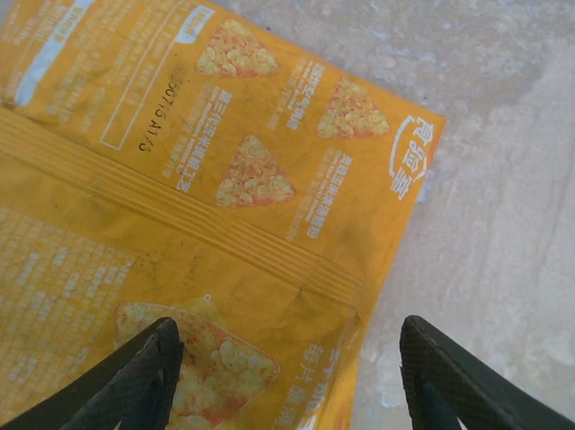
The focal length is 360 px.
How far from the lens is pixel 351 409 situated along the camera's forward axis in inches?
4.50

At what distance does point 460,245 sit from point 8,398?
0.14 meters

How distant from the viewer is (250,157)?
10.4 centimetres

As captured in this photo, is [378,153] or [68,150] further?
[378,153]

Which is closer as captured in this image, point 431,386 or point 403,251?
point 431,386

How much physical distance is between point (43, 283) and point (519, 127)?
0.17 m

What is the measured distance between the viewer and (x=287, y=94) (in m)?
0.11

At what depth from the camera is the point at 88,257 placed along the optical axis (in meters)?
0.09

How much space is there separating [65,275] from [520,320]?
0.15 meters

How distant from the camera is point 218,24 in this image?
11.4cm

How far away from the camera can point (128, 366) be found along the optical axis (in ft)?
0.23

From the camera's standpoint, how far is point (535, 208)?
0.14 m

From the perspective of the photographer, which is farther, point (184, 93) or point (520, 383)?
point (520, 383)

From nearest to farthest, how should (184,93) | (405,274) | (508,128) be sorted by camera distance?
(184,93) < (405,274) < (508,128)

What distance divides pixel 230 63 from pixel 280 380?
0.09m

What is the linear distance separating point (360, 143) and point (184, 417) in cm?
9.2

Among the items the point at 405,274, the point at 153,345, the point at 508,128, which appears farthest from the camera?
the point at 508,128

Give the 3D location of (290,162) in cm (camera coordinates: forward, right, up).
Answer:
(10.8, 0.1, 1.6)

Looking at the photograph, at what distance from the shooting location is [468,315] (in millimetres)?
130

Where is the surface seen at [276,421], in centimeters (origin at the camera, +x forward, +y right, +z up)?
(9.7, -0.3, -5.5)

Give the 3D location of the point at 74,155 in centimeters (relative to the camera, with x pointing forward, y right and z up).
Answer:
(8.8, -5.3, 1.5)

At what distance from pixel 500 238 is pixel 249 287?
0.334 ft

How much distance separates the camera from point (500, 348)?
0.13 m
